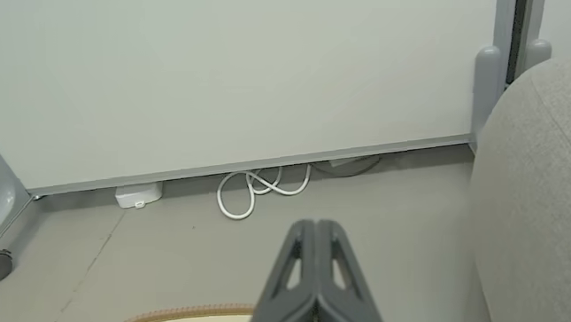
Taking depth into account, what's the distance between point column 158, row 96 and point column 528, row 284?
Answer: Straight-line distance, point column 158, row 96 to point column 528, row 284: 0.667m.
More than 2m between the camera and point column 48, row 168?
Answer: no
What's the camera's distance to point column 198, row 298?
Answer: The camera is separated from point column 198, row 298 by 0.697m.
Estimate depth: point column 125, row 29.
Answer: The camera sees point column 125, row 29 at a depth of 0.733m.
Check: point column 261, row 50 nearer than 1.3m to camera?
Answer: yes
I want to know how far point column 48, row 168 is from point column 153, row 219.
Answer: Point column 48, row 168 and point column 153, row 219 sit about 0.234m from each other.
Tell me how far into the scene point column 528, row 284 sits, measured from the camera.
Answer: From the lens, point column 528, row 284 is about 0.316m away.
